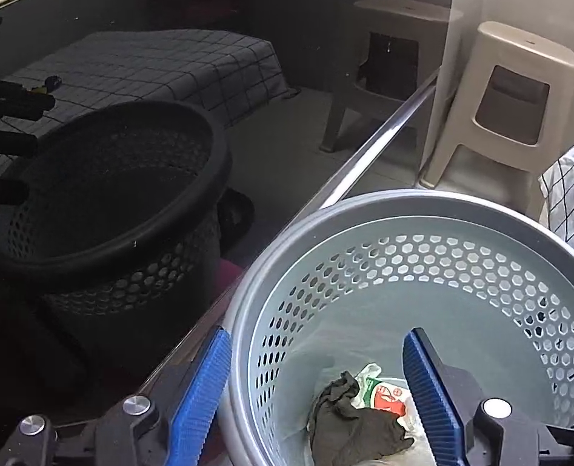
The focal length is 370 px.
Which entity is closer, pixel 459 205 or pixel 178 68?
pixel 178 68

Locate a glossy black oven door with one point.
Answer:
(74, 137)

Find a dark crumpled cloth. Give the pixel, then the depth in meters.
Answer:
(353, 431), 0.339 meters

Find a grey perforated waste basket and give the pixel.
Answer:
(438, 222)

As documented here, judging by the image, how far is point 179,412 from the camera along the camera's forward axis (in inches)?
3.08

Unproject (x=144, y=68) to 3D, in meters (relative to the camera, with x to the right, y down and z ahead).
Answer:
(-0.070, -0.079, 0.158)

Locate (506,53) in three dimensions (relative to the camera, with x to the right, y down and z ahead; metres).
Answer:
(0.495, -0.422, 0.674)

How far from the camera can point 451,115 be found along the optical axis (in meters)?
0.850

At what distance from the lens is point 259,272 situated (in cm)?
21.9

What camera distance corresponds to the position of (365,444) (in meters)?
0.326

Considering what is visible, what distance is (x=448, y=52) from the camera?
2.170 feet

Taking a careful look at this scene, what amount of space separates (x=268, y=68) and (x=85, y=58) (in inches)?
5.35

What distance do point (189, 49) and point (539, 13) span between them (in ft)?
3.724

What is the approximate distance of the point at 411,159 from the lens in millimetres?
727

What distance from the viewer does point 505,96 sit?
2.406 ft

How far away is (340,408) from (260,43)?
342 millimetres

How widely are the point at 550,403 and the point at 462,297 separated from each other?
0.127m

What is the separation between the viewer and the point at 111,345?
8.69 inches

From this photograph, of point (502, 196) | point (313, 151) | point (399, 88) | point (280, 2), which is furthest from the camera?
point (502, 196)

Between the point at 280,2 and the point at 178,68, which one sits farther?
the point at 280,2
